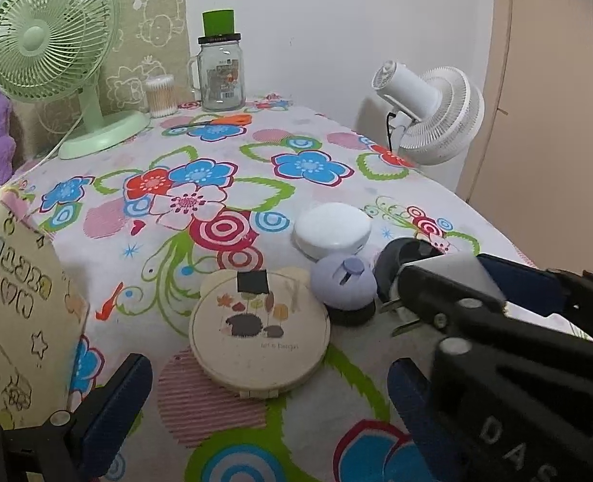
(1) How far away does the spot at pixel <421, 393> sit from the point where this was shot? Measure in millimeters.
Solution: 65
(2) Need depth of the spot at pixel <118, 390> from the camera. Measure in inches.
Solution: 2.9
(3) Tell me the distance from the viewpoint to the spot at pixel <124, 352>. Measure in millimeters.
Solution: 135
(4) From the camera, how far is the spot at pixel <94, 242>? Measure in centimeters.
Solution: 20.4
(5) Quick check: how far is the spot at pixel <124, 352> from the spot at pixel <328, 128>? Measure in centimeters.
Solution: 38.2
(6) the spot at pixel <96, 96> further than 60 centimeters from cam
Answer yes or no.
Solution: No
